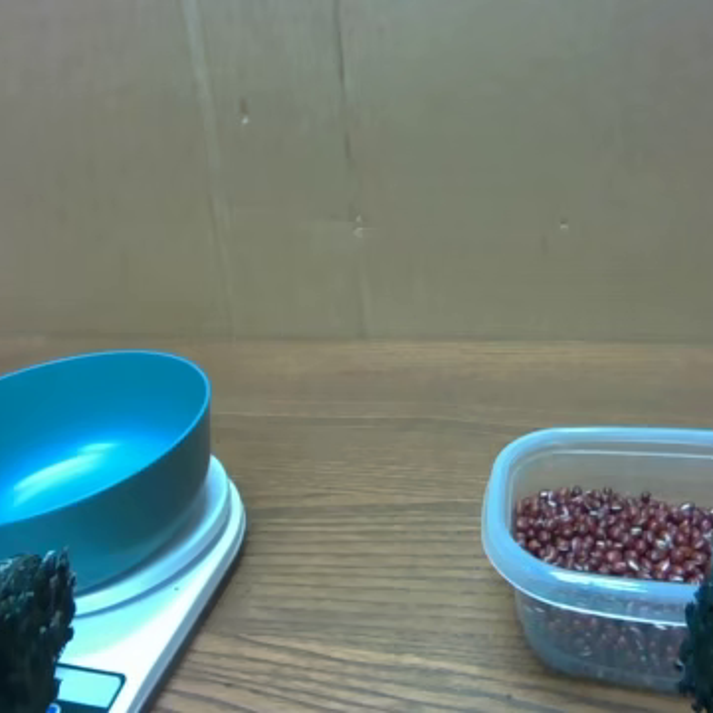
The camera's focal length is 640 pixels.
So the gripper's too far from the scale at pixel (137, 620) — which way should it move in the image, up or down? -> down
Does pushing the gripper 70 mm ahead make its fingertips undershoot the scale at pixel (137, 620)? -> yes
Does the bowl at pixel (52, 462) have to move left or right to be centred horizontally in the picture? -> right
hey, quick one: which side does the scale at pixel (137, 620) need to scoot toward to be centred horizontally in the picture? -> right
Answer down or up: on screen, which way is the scale at pixel (137, 620) from the bowl at pixel (52, 462)? -> down
